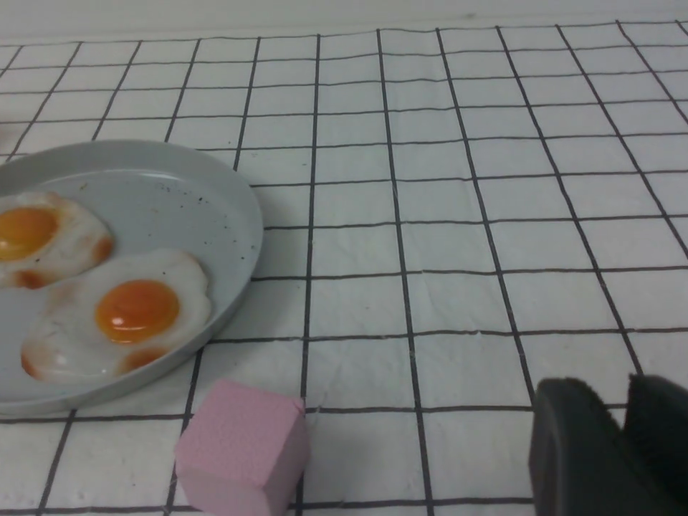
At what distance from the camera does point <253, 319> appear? about 306 millimeters
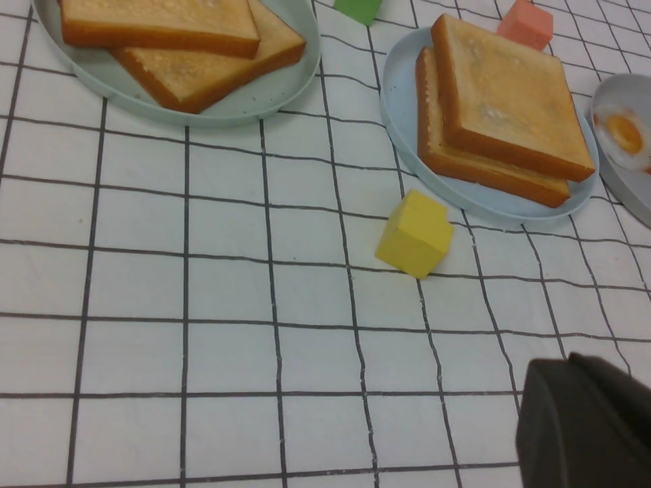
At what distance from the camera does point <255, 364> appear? about 315 millimeters
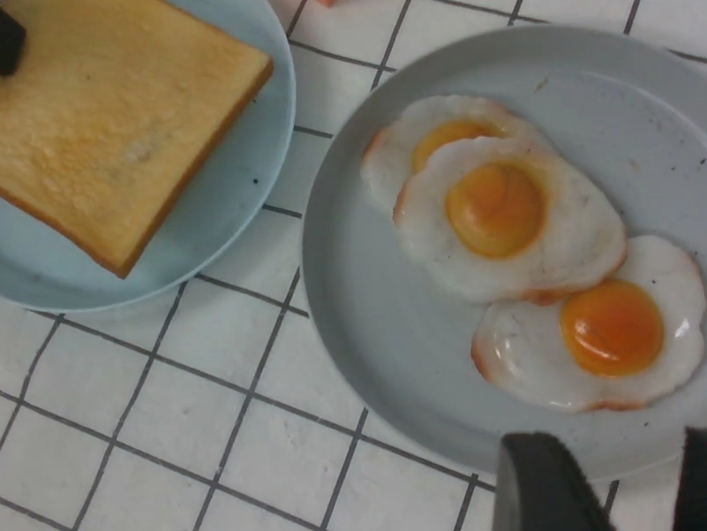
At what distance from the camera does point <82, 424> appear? about 337 millimeters
